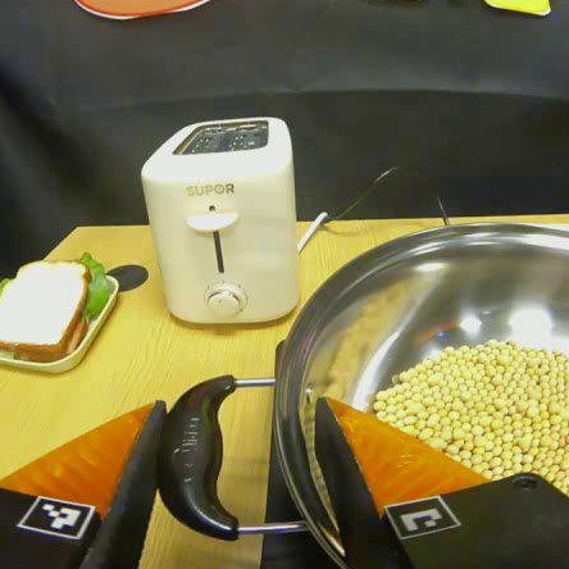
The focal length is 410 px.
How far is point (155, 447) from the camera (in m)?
0.110
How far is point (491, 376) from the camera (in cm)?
19.0
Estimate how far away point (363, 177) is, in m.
0.656
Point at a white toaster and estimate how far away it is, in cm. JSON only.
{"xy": [218, 178], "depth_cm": 32.7}
